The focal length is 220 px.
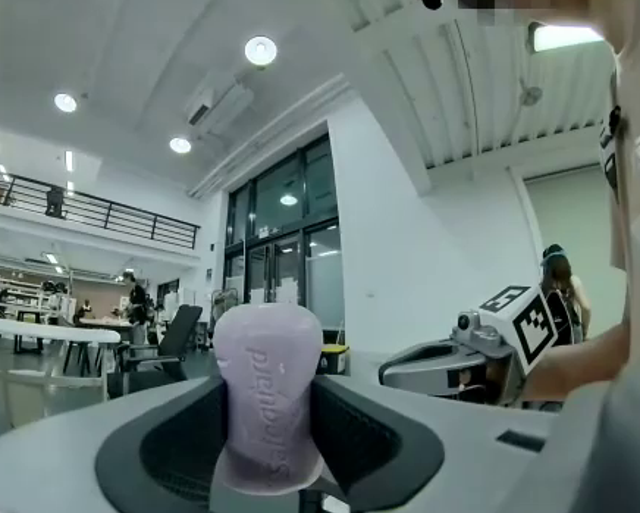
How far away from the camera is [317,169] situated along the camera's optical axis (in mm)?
4453

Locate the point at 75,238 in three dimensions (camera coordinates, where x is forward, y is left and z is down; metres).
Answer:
(3.045, 5.285, -0.504)

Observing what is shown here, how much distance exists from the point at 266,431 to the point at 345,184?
364.1cm

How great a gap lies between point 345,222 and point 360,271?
0.772 metres

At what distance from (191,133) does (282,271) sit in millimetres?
4385

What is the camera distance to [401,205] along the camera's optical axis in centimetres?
293.6

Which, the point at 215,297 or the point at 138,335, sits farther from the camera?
the point at 215,297

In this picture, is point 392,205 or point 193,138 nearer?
point 392,205

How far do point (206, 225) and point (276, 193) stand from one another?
8.236ft

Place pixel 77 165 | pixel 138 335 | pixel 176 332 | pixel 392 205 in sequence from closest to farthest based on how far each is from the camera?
1. pixel 176 332
2. pixel 138 335
3. pixel 392 205
4. pixel 77 165

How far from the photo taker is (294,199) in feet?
15.084

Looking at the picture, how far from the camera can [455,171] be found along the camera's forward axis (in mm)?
2595

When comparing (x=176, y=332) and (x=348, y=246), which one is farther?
(x=348, y=246)

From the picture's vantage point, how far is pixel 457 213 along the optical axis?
2.529 meters

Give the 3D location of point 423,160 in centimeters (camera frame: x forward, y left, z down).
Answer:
(251.7, -124.9, -111.9)

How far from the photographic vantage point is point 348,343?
291.9 centimetres

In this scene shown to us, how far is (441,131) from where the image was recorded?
208.1 centimetres

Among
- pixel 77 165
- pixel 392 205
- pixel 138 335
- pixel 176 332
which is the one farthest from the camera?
pixel 77 165

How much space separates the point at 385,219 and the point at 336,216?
0.973m

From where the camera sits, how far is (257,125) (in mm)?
4806

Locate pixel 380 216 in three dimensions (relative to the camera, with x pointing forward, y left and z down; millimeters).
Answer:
(3072, -841, -543)

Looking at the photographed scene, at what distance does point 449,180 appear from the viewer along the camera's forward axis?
103.25 inches

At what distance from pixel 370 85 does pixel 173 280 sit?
791.6 centimetres
